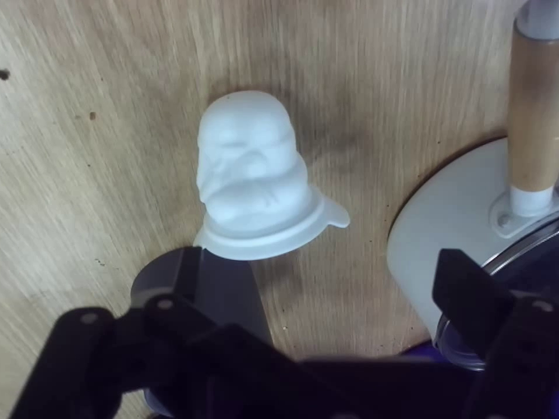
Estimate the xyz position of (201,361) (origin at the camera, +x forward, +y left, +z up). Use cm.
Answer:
(9.0, 1.7, -3.3)

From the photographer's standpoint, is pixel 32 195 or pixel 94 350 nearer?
pixel 94 350

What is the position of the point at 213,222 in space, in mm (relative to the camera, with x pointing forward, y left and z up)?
(219, 34, -7)

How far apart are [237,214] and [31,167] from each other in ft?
0.381

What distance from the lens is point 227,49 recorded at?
0.213 m

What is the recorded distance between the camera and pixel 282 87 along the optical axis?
235 millimetres

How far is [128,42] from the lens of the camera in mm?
197

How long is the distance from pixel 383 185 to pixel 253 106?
142 mm

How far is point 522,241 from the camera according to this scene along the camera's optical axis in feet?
0.848

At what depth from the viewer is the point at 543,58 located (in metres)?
0.162

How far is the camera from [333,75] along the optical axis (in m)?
0.241

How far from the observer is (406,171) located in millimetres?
306

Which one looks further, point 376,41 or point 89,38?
point 376,41

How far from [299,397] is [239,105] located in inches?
6.00

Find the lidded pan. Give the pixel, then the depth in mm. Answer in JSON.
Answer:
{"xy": [469, 203], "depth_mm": 289}

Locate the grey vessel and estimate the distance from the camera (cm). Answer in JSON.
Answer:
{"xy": [230, 290], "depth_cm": 27.3}

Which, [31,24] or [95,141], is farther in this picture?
[95,141]

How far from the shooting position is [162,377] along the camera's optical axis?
11.3 cm

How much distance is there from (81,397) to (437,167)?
0.285m
